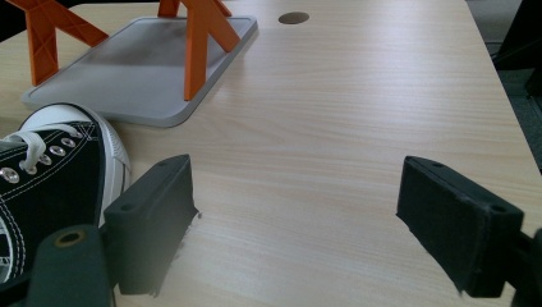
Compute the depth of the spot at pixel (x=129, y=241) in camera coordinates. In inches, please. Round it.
3 in
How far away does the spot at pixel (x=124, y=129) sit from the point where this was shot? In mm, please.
287 mm
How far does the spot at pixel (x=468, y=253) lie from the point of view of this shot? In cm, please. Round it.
7 cm
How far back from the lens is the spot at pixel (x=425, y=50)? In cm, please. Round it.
33 cm
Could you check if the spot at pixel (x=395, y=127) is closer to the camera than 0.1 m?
no
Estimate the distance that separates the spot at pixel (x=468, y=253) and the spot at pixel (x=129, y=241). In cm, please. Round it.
8 cm
